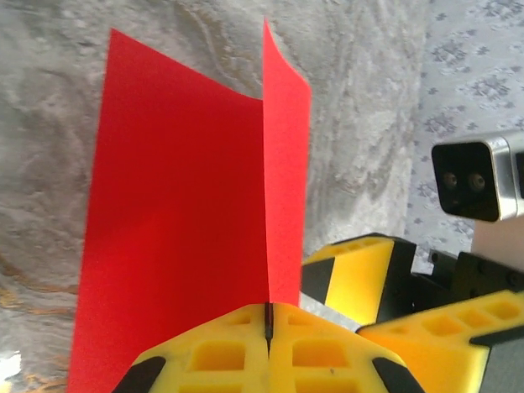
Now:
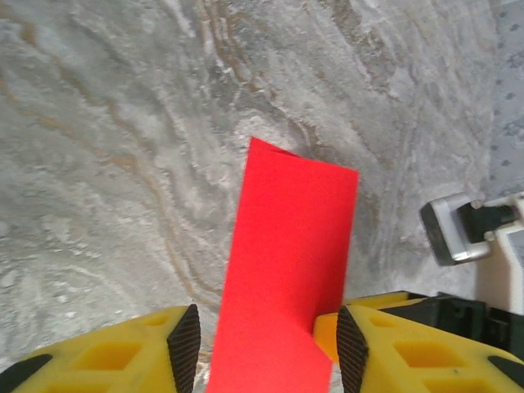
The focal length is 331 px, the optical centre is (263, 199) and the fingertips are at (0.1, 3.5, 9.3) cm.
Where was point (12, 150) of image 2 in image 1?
out of view
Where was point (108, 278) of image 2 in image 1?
out of view
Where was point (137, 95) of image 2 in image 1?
out of view
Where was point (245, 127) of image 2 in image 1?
[87, 5]
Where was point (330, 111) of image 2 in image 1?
[243, 1]
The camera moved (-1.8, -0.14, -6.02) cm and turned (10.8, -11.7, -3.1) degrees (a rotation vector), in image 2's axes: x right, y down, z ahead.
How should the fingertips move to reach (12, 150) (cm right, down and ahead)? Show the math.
Same point in image 1: out of view, so can't triangulate
Depth ~ 10.5 cm
Right of the camera = (x - centre x) * depth / focal length = (12 - 263) * 10.5 / 331 = -8.0 cm
Down from the camera = (y - centre y) * depth / focal length = (150 - 199) * 10.5 / 331 = -1.6 cm
Offset = (right, down, depth) - fingertips = (-8.0, -1.6, 10.5) - (0.1, 3.5, 9.3) = (-8.1, -5.1, 1.2) cm
Is that point where the fingertips would close? no
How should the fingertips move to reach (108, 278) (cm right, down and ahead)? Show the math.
Same point in image 1: out of view, so can't triangulate
Depth ~ 12.8 cm
Right of the camera = (x - centre x) * depth / focal length = (108 - 263) * 12.8 / 331 = -6.0 cm
Down from the camera = (y - centre y) * depth / focal length = (278 - 199) * 12.8 / 331 = 3.1 cm
Offset = (right, down, depth) - fingertips = (-6.0, 3.1, 12.8) - (0.1, 3.5, 9.3) = (-6.1, -0.4, 3.5) cm
Is that point where the fingertips would close? no
